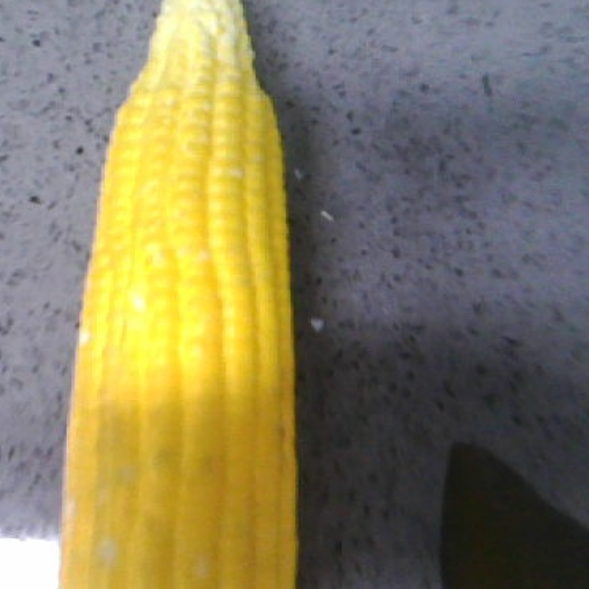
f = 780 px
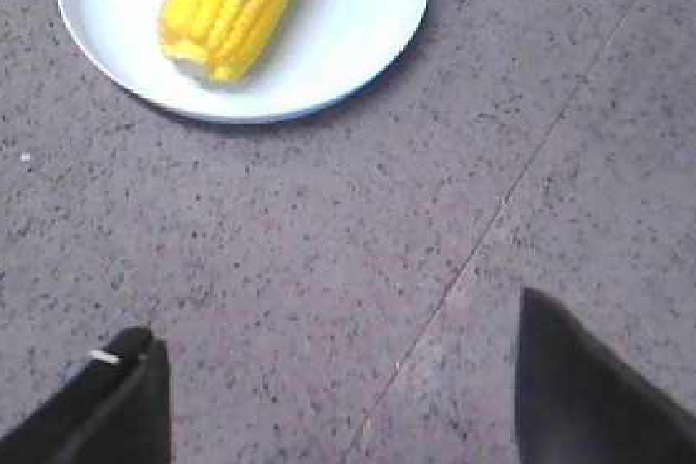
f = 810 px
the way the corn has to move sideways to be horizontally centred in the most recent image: right.
